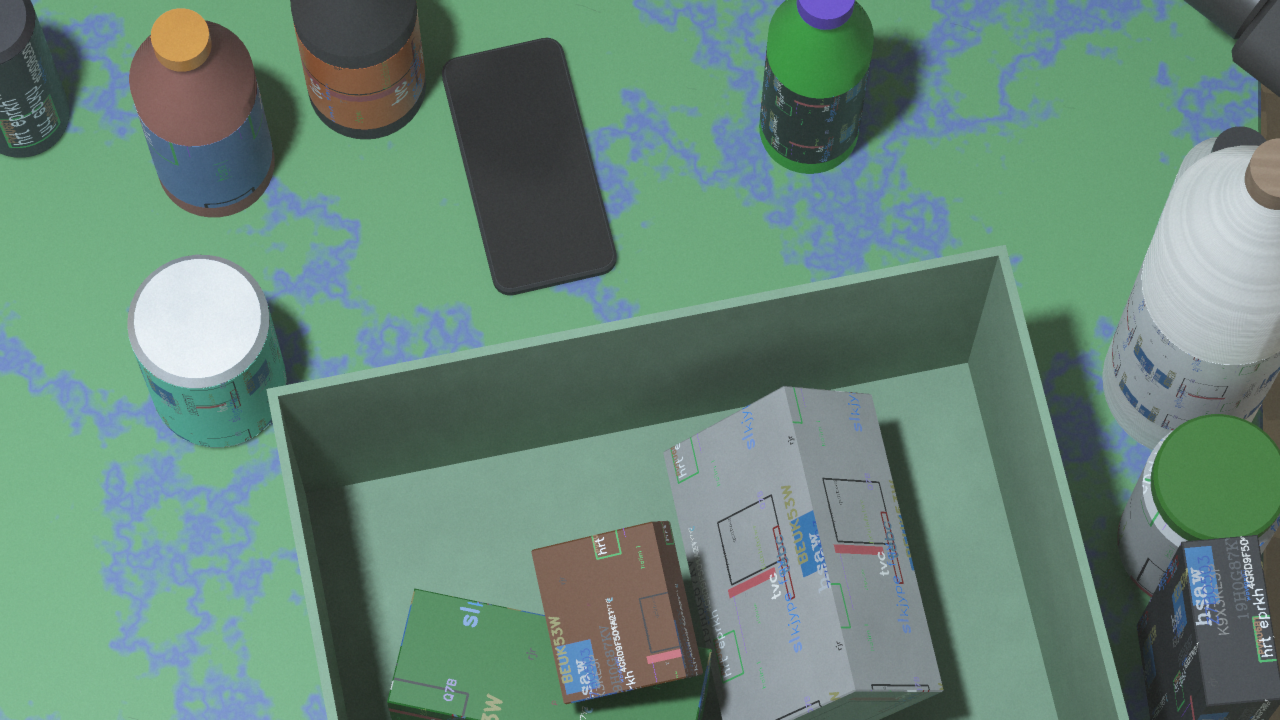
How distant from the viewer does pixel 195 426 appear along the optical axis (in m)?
1.904

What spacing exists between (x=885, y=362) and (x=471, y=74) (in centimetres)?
29.1

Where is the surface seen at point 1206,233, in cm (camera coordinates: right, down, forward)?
(27.3, -6.1, 170.9)

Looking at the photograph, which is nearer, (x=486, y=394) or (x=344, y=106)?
(x=486, y=394)

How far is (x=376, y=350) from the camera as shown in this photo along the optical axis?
1960 mm

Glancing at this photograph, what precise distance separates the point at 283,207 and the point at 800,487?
1.189 feet

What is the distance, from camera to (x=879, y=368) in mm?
1933

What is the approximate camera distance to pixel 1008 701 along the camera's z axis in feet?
6.214

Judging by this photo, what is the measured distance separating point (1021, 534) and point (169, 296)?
46.8 centimetres

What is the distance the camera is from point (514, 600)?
1.911 meters

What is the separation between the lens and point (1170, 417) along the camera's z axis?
188.8 centimetres

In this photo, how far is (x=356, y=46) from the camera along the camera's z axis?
1.888 metres

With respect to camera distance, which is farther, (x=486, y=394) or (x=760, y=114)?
(x=760, y=114)

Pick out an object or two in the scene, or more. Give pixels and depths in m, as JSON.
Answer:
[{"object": "bottle", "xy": [202, 115], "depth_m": 1.864}, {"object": "jar", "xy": [1200, 493], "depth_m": 1.806}]

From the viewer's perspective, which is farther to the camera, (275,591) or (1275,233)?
(275,591)

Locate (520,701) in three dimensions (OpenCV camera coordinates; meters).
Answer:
(-0.061, 0.173, 1.802)

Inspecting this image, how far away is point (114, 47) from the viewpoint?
2018 mm

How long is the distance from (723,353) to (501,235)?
182 millimetres
